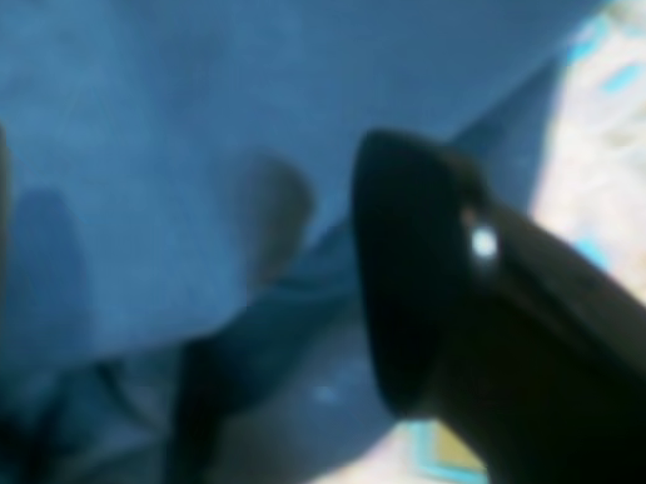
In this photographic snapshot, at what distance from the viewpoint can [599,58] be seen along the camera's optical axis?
24.0 centimetres

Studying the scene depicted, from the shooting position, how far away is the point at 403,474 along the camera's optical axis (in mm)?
201

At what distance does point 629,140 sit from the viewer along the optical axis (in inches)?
9.41

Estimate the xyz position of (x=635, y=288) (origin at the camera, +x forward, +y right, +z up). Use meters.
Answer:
(0.224, 0.087, -0.012)

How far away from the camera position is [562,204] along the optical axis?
0.756 feet

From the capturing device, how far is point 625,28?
0.810ft

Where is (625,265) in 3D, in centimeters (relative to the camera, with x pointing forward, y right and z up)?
(22.6, 8.5, -0.6)

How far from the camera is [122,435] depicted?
7.21 inches

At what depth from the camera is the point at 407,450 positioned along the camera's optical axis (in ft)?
0.667

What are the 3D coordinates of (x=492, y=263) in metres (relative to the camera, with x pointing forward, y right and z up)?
(0.082, 0.018, -0.002)

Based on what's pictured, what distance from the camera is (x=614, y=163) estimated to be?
236mm

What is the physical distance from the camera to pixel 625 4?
9.78 inches
